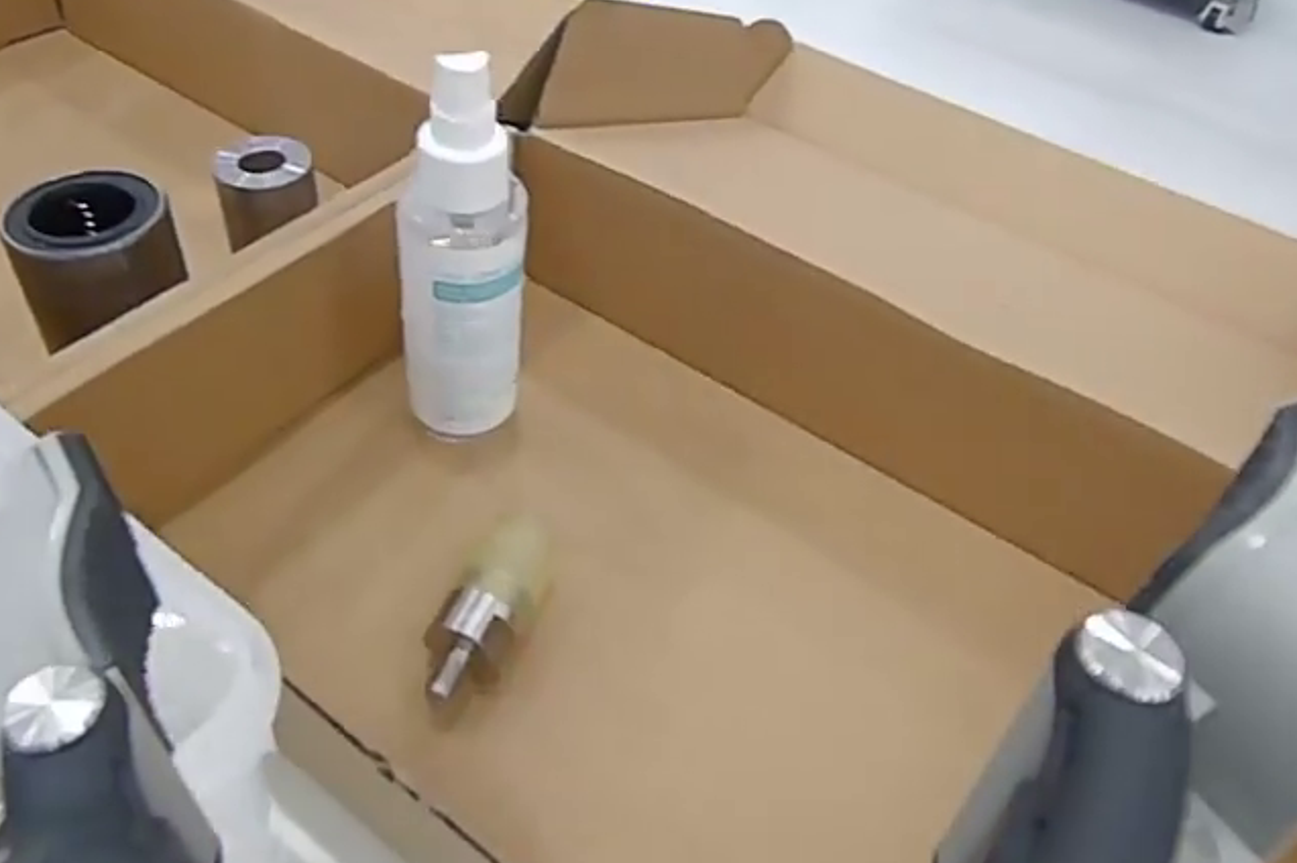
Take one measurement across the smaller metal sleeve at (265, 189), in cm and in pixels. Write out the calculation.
True size: about 3.6 cm
Opposite edges: (218, 200), (315, 178)
Size in pixels = sqrt((315 - 218)^2 + (200 - 178)^2) = 99 px
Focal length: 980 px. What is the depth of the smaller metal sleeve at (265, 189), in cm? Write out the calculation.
Distance from the camera = focal length * true size / size in pixels = 980 * 3.6 / 99 = 35.6 cm
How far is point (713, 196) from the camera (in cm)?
37.1
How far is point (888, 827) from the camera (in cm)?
26.4
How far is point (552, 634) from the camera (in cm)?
29.9
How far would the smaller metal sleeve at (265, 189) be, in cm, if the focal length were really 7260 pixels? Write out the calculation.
Distance from the camera = focal length * true size / size in pixels = 7260 * 3.6 / 99 = 264.0 cm
